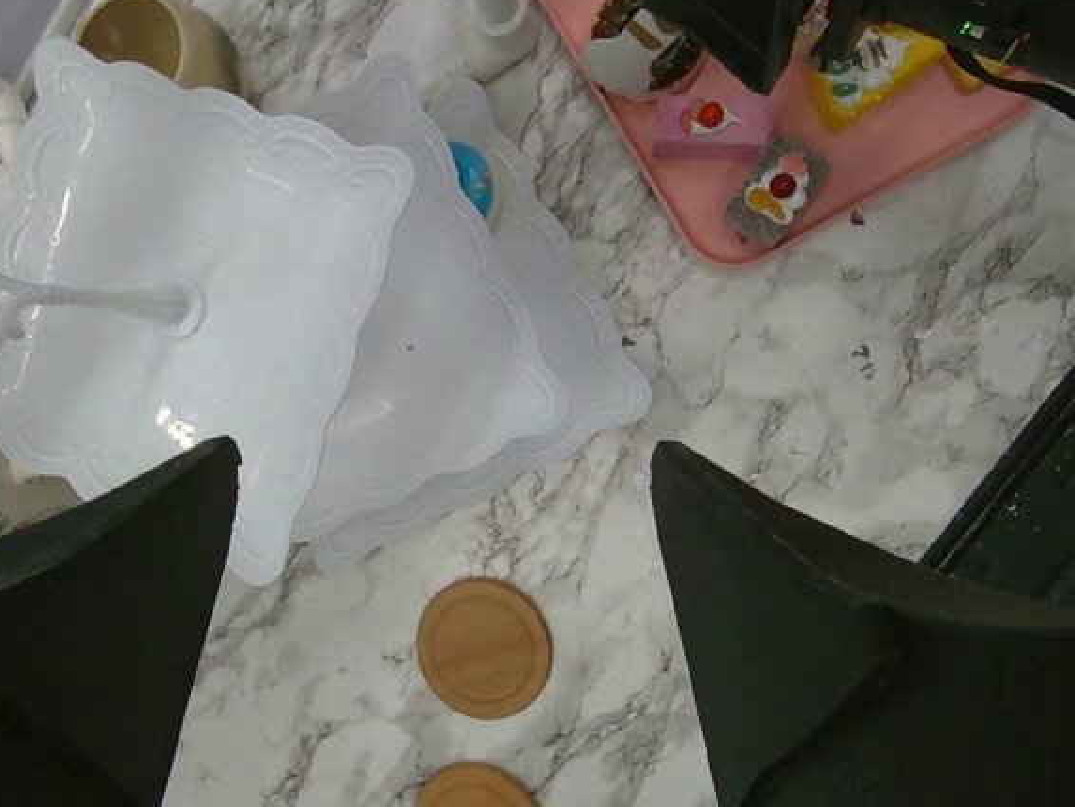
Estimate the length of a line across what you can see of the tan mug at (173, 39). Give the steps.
True span ≈ 9.5 cm
Edge pixels: (89, 13), (237, 60)
Span in the image = √((237 - 89)² + (60 - 13)²) = 155 px
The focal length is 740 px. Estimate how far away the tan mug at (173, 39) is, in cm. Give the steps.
Distance from the camera = focal length · true span / span in the image = 740 · 9.5 / 155 = 45.4 cm
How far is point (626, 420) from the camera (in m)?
0.442
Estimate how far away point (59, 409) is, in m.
0.267
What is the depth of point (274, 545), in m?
0.240
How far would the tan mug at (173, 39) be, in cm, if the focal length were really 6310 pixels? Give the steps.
Distance from the camera = focal length · true span / span in the image = 6310 · 9.5 / 155 = 386.7 cm
